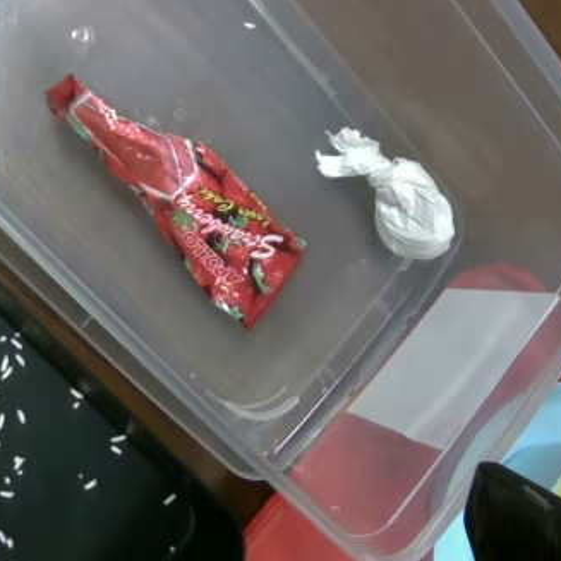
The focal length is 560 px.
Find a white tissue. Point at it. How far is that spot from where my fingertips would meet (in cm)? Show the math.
Where the fingertips would meet: pixel (196, 492), depth ~ 9.5 cm
White tissue: pixel (416, 230), depth ~ 27.0 cm
Ahead = object depth - fingertip depth = 27.0 - 9.5 = 17.5 cm
Right of the fingertips ~ 10.5 cm
Down from the fingertips ~ -6.5 cm
Total distance = sqrt(ahead**2 + right**2 + down**2) = sqrt(17.5**2 + 10.5**2 + (-6.5)**2) = 21.4 cm
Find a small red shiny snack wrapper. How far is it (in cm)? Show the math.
Position in the image: (241, 251)
Edge pixels: (65, 79), (279, 293)
Span in the image = sqrt((279 - 65)**2 + (293 - 79)**2) = 303 px
Physical span ~ 13.5 cm
Distance = focal length * physical span / span in the image = 560 * 13.5 / 303 = 25.0 cm
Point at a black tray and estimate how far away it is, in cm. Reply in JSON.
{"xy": [95, 536], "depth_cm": 24.7}
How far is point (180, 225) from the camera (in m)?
0.25
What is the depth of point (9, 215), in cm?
22.0
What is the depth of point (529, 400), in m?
0.19
